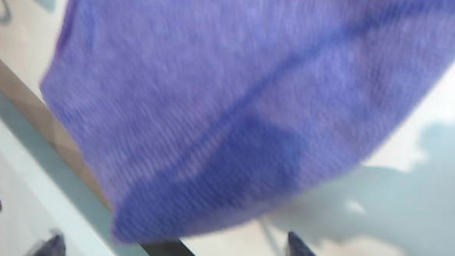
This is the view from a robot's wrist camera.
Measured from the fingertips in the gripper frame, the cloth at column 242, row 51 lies 20 millimeters to the right, 24 millimeters up and 66 millimeters forward.
